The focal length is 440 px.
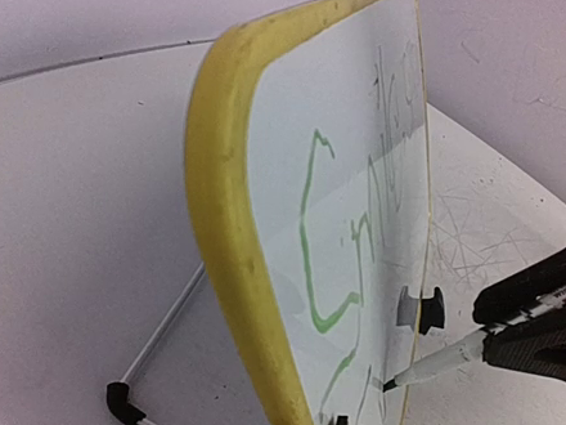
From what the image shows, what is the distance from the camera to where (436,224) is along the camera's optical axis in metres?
0.424

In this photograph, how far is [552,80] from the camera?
0.598 m

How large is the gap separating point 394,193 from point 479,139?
0.599 metres

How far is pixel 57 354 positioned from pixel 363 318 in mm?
180

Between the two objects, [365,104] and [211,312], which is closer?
[365,104]

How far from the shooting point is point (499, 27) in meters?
0.621

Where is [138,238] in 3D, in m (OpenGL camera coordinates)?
(-0.098, -0.017, -0.287)

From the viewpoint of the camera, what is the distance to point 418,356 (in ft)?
0.935

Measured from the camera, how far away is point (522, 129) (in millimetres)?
654

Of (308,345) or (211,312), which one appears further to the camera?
(211,312)

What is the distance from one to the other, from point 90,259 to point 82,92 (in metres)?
0.216

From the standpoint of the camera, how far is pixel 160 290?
262 mm

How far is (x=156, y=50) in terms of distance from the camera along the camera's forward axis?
514 mm

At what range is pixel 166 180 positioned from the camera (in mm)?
339

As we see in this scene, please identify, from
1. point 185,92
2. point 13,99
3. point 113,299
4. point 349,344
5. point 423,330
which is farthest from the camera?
point 185,92

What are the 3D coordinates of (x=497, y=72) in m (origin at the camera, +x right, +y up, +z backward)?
(0.355, 0.238, -0.649)

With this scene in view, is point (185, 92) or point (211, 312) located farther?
point (185, 92)

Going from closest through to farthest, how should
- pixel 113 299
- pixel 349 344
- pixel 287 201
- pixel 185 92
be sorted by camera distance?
pixel 287 201 → pixel 349 344 → pixel 113 299 → pixel 185 92

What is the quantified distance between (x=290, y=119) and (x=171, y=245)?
244mm

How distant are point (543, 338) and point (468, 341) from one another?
0.025 m

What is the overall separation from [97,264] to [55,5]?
312 mm

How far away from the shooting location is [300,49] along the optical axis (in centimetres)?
6.8

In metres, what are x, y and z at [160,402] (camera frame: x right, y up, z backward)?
(-0.066, -0.098, -0.208)
